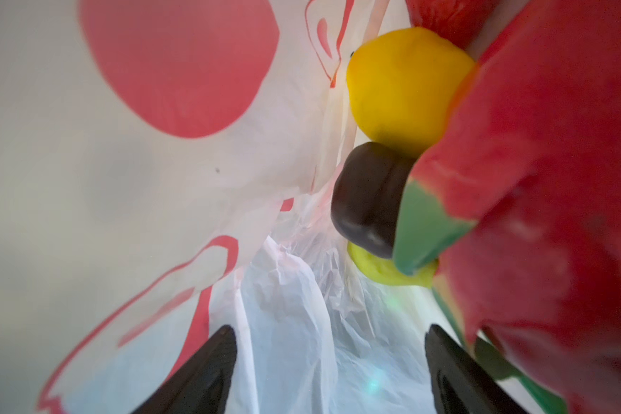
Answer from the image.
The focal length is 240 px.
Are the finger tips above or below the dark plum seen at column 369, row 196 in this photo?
below
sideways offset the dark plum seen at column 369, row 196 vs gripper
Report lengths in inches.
right by 0.9
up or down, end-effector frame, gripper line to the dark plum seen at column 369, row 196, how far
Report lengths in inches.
up by 1.3
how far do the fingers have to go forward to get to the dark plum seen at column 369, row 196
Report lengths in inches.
2.0
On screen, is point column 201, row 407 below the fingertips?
yes
